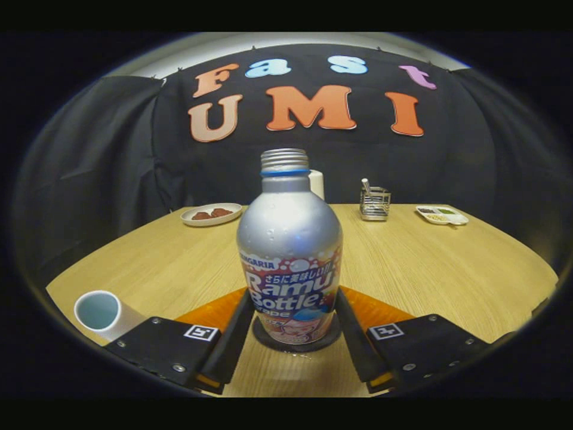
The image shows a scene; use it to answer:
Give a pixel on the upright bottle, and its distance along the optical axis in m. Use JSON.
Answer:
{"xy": [289, 262], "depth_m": 0.094}

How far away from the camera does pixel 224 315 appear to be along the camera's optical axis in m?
0.098

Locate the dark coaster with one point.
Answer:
[293, 344]

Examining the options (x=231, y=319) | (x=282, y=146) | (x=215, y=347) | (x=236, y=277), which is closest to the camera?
(x=215, y=347)

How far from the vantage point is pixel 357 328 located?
7.9cm

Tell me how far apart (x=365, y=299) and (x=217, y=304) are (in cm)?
10.1

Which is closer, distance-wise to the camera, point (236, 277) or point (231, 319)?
point (231, 319)

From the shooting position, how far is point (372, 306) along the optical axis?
10.0cm

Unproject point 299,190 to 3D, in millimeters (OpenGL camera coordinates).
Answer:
(7, 15, -104)

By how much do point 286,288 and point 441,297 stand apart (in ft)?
0.739

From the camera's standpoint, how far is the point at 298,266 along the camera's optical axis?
0.095m

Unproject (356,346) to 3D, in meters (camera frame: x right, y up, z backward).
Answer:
(0.036, -0.078, -0.071)

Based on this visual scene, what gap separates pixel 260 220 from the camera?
0.099m

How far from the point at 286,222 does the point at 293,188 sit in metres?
0.022

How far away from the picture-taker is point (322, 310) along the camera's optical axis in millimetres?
113

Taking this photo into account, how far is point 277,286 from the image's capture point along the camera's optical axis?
0.101m

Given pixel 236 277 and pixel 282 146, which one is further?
pixel 282 146

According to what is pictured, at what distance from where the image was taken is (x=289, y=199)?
0.102 m
